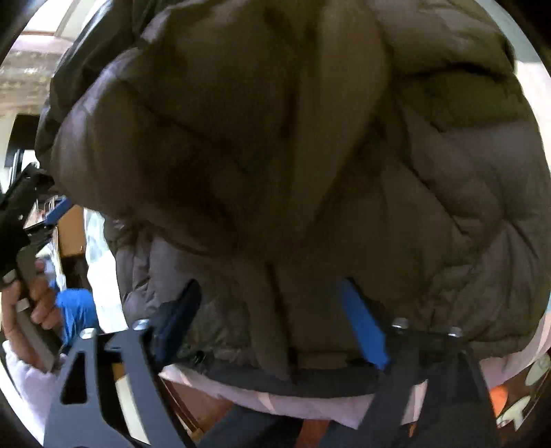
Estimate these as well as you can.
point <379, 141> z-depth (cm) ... 13
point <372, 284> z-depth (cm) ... 13
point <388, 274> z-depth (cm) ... 13
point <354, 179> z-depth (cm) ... 13
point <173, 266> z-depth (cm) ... 18
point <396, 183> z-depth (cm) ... 12
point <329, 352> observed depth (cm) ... 14
